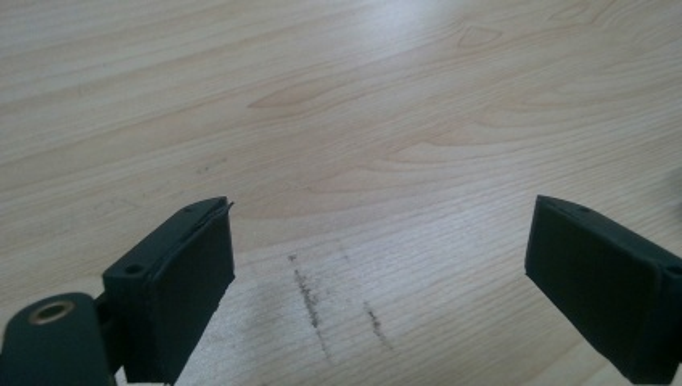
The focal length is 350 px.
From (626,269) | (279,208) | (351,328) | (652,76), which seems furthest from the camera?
(652,76)

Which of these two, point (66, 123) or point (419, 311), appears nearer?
point (419, 311)

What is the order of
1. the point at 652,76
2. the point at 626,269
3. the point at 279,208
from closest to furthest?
the point at 626,269 → the point at 279,208 → the point at 652,76

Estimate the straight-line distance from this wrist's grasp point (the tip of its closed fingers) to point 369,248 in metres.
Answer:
0.036

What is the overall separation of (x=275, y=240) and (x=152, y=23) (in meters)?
0.152

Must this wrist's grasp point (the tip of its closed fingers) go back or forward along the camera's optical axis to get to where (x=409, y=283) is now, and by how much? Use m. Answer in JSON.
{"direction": "forward", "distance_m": 0.027}

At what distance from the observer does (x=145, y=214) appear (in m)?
0.147

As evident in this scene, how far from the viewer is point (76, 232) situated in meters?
0.142

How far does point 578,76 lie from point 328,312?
0.627 feet

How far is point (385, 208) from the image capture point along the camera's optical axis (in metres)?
0.155

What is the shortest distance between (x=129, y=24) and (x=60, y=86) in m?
0.052

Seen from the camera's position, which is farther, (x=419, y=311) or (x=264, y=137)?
(x=264, y=137)

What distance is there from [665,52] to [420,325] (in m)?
0.228

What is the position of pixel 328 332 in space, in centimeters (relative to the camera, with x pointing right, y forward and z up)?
(-0.5, 13.1, -5.2)

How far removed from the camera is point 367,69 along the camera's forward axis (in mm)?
191

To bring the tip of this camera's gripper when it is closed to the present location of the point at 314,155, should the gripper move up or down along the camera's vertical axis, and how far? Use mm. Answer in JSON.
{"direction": "up", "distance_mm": 25}

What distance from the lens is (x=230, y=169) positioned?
159 mm

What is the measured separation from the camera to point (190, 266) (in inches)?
2.86

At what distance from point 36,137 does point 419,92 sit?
187mm

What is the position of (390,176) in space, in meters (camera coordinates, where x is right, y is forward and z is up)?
(0.022, 0.162, 0.008)

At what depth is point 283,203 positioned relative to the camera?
0.502 ft

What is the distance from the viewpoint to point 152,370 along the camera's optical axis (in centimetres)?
6.4

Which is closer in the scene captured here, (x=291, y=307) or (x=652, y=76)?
(x=291, y=307)

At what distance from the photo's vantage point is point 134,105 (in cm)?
17.2

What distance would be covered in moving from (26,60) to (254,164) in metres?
0.138

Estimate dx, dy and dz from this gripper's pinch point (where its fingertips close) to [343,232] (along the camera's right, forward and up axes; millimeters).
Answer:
(-9, 35, -9)

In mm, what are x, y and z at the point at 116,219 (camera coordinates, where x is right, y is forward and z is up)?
(-94, 146, -11)
